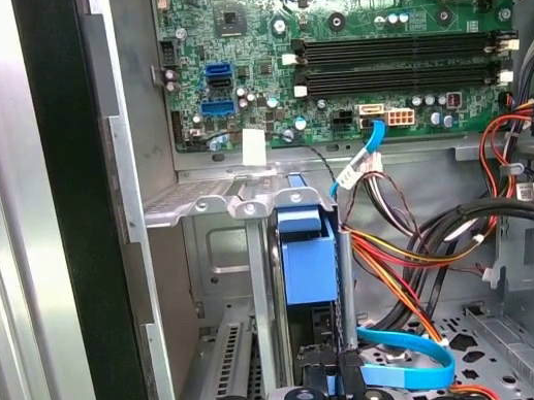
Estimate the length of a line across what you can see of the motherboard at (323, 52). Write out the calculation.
Real span ~ 23.8 cm
Endpoints: (160, 58), (516, 46)
Span in pixels = sqrt((516 - 160)**2 + (58 - 46)**2) = 356 px
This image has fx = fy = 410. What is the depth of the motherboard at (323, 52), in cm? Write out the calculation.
Distance = focal length * real span / span in pixels = 410 * 23.8 / 356 = 27.4 cm
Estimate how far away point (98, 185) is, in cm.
13.6
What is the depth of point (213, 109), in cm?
28.1
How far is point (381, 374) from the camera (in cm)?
16.1
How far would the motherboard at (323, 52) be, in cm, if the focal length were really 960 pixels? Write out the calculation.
Distance = focal length * real span / span in pixels = 960 * 23.8 / 356 = 64.2 cm
